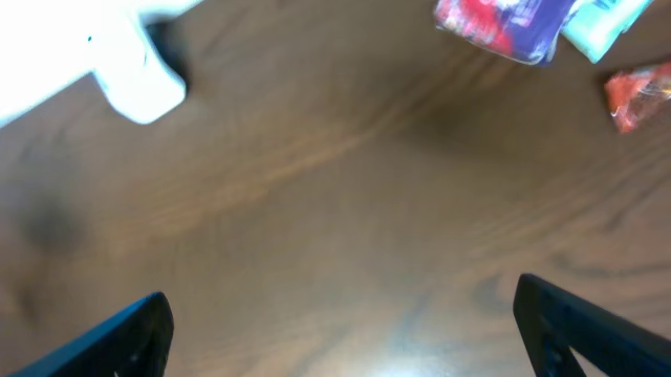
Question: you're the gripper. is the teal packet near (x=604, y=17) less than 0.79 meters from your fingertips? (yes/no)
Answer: yes

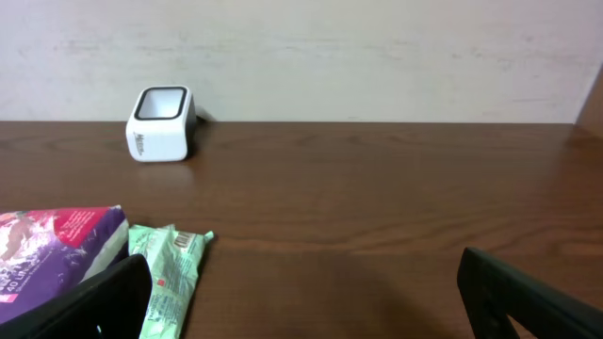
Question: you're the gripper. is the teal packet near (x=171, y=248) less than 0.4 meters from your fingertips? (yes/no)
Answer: yes

